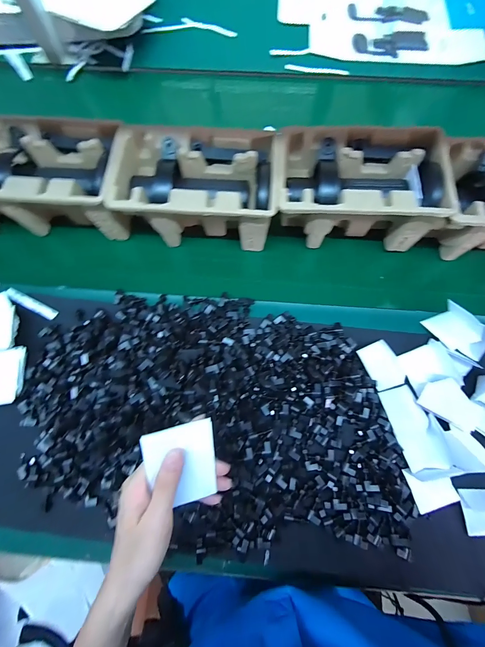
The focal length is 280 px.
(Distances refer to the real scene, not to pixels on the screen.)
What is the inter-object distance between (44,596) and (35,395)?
0.712 meters

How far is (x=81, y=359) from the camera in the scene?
37.6 cm

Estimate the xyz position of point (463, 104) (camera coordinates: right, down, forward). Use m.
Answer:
(0.626, -0.621, 0.808)

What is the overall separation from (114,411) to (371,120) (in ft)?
3.855

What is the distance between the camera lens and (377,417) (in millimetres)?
373

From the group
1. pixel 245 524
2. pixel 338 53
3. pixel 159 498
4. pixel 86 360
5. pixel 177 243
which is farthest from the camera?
pixel 338 53

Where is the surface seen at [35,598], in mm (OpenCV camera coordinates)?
(-511, 678, 704)

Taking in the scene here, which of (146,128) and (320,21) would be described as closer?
(146,128)

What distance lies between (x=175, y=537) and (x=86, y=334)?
0.275m

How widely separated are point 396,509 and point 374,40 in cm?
85.9

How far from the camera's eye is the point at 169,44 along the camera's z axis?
24.59 inches

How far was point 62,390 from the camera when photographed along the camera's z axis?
373 mm

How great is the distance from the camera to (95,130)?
405 mm

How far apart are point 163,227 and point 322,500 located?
0.427 m

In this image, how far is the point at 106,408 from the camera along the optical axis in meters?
0.335

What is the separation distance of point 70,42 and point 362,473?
93.2 cm

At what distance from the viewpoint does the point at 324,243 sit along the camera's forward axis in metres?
0.505

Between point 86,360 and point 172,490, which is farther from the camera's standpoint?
point 86,360

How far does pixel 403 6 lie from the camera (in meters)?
0.646

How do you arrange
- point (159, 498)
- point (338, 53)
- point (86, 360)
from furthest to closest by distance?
point (338, 53), point (86, 360), point (159, 498)

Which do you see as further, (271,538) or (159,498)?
(271,538)

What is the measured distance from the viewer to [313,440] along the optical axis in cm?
36.6

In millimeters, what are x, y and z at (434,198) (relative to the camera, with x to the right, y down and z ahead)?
(253, -164, 375)
